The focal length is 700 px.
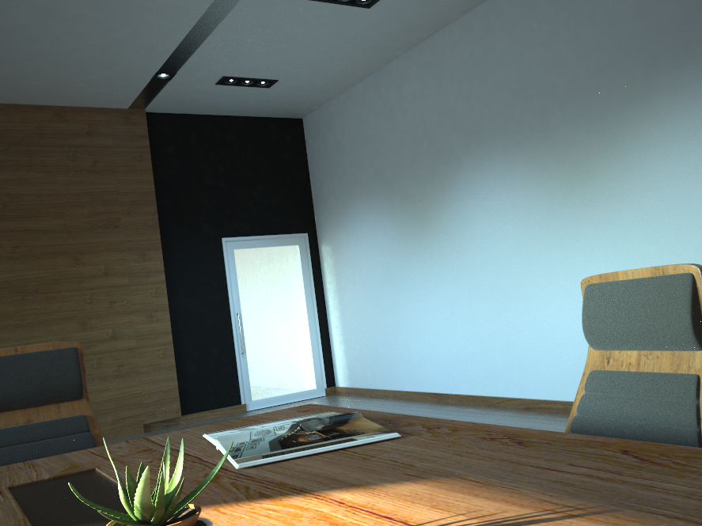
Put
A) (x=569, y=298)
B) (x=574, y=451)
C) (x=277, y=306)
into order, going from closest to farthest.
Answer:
(x=574, y=451), (x=569, y=298), (x=277, y=306)

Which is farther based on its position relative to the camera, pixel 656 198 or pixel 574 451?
pixel 656 198

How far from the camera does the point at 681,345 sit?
5.43 ft

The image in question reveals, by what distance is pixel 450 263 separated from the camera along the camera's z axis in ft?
23.2

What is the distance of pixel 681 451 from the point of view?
3.93 feet

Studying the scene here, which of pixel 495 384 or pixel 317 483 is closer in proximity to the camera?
pixel 317 483

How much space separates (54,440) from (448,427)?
141 centimetres

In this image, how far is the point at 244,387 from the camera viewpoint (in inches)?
339

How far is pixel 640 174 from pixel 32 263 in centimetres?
600

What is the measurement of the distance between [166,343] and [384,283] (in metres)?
2.61

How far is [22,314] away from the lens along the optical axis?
7.34m

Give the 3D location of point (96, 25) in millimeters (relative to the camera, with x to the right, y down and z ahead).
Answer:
(-2122, -1980, 5947)

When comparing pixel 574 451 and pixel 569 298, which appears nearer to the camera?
pixel 574 451

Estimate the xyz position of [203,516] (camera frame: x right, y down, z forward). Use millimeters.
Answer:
(-247, 426, 1161)

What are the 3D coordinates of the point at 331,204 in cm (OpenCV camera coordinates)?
(-25, -75, 902)

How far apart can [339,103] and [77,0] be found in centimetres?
376

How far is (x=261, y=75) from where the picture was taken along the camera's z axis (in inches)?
301

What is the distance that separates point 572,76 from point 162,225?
4924mm

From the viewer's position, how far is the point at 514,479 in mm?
1151

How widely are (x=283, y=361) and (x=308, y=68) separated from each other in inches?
143

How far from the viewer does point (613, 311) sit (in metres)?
1.83

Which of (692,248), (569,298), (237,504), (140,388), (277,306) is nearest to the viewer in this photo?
(237,504)

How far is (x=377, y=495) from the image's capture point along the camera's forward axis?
116 centimetres
